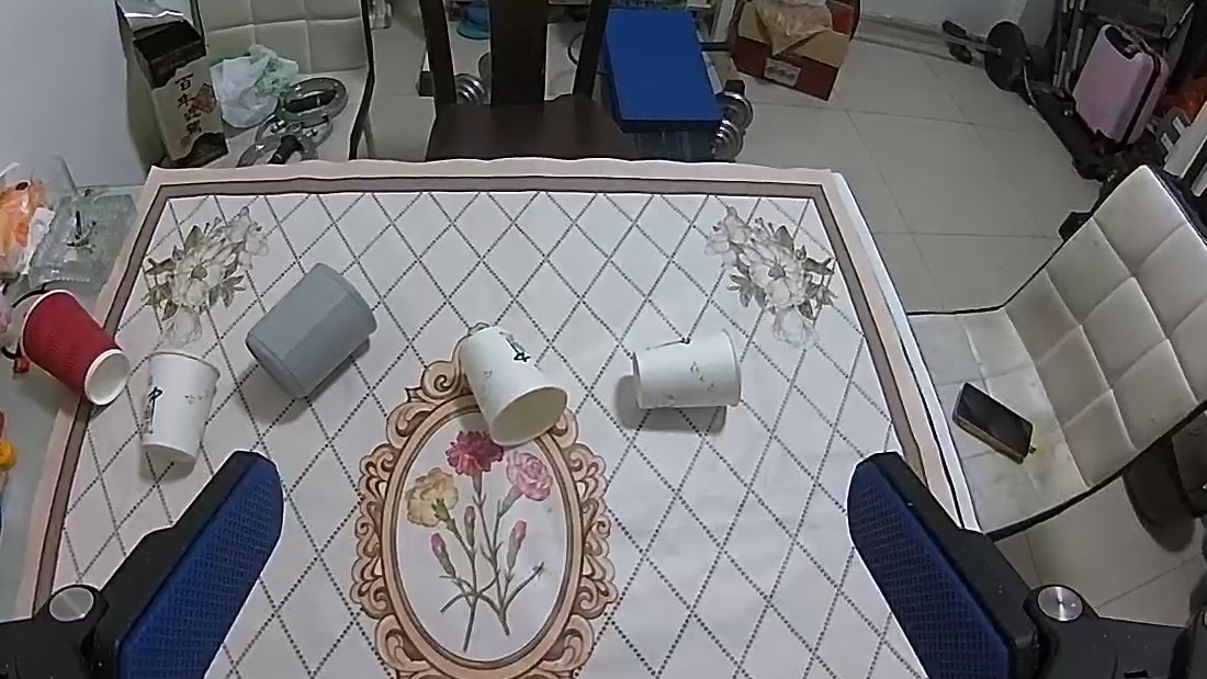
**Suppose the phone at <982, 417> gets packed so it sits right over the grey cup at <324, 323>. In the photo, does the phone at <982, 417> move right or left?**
left

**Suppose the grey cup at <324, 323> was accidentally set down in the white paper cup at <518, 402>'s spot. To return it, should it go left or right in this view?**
left

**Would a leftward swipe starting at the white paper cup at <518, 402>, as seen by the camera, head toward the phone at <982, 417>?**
no

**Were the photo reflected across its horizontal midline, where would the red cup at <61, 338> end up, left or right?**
left

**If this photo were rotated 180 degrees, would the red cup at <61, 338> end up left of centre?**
no

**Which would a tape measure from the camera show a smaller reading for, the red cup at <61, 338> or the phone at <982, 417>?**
the red cup

